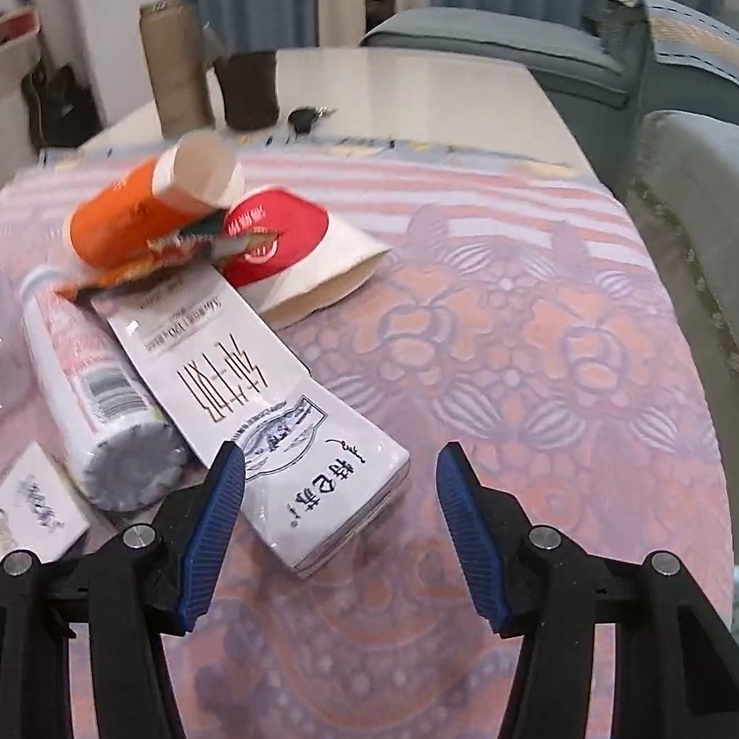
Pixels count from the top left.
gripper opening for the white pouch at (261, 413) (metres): 0.052
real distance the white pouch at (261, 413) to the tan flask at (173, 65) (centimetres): 45.9
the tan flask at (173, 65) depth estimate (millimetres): 396
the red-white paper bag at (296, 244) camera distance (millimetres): 230
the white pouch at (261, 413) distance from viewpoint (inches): 6.1
